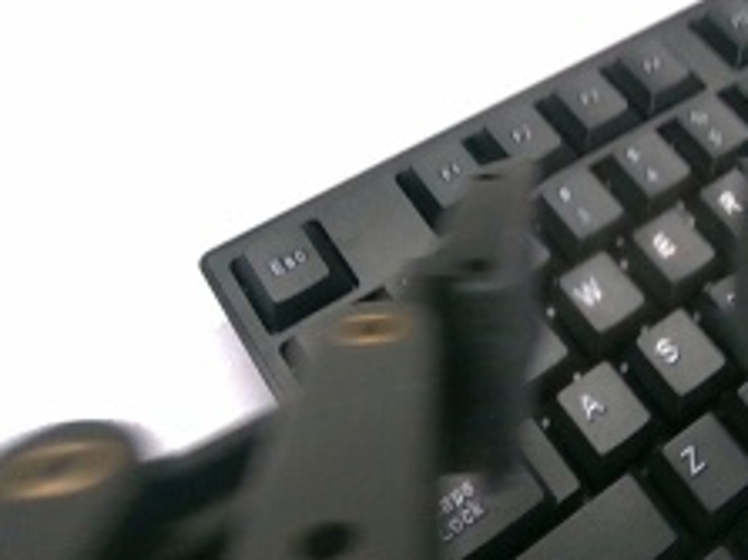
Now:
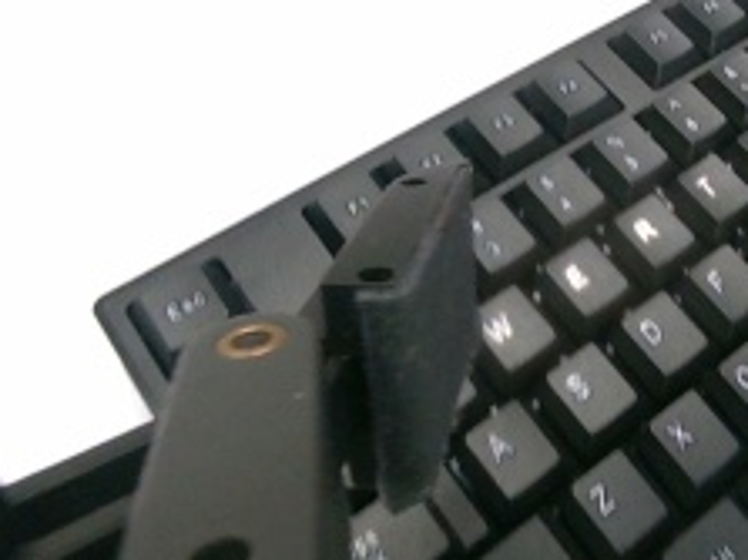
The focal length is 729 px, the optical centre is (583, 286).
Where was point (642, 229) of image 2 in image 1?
[726, 202]
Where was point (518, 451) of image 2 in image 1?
[609, 409]
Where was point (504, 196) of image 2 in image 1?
[592, 166]
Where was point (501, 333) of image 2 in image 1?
[591, 296]
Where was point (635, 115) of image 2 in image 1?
[718, 93]
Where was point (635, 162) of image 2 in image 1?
[719, 138]
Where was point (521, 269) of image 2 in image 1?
[608, 238]
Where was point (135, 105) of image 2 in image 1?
[230, 80]
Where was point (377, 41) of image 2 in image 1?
[459, 24]
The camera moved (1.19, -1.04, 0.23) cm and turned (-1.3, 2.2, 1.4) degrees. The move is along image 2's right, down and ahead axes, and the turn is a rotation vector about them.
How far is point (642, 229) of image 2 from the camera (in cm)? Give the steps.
Same point in image 1: (726, 202)
Lens distortion: small
Corrected for the turn = (726, 202) rotated by (1.3, -2.2, -1.4) degrees = (695, 183)
Shift in x = 695 - 642 = 53 px
Pixels from centre = 695 - 583 = 112 px
Depth = (focal length · move right - pixels from centre · move ahead) / shift = (729 · 1.19 - 112 · 0.23) / 53 = (867.51 - 25.76) / 53 = 841.75 / 53 = 15.9 cm
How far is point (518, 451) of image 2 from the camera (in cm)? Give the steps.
Same point in image 1: (609, 409)
Lens distortion: small
Corrected for the turn = (609, 409) rotated by (1.3, -2.2, -1.4) degrees = (584, 392)
Shift in x = 584 - 518 = 66 px
Pixels from centre = 584 - 583 = 1 px
Depth = (focal length · move right - pixels from centre · move ahead) / shift = (729 · 1.19 - 1 · 0.23) / 66 = (867.51 - 0.23) / 66 = 867.28 / 66 = 13.1 cm
